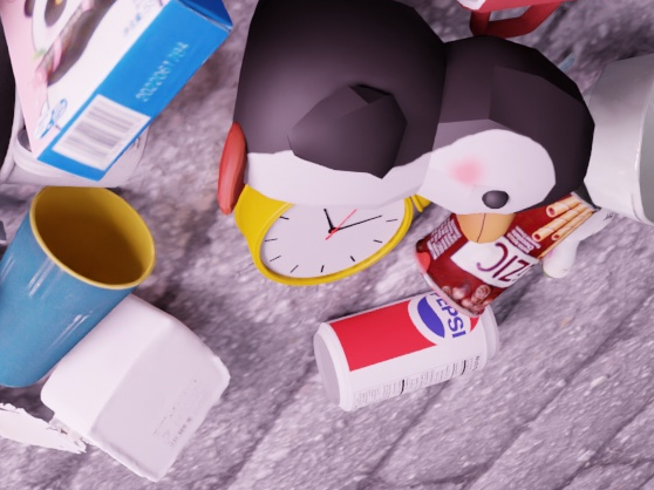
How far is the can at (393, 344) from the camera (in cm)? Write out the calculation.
Edges: (318, 372), (494, 317)
Physical span: about 14.4 cm
Span in pixels = sqrt((494 - 318)^2 + (372 - 317)^2) = 184 px
Focal length: about 1080 px
Depth = focal length * physical span / span in pixels = 1080 * 14.4 / 184 = 84.5 cm
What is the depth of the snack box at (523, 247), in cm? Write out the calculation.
Edges: (437, 292), (574, 194)
Physical span: about 12.1 cm
Span in pixels = sqrt((574 - 437)^2 + (292 - 194)^2) = 168 px
Depth = focal length * physical span / span in pixels = 1080 * 12.1 / 168 = 77.8 cm
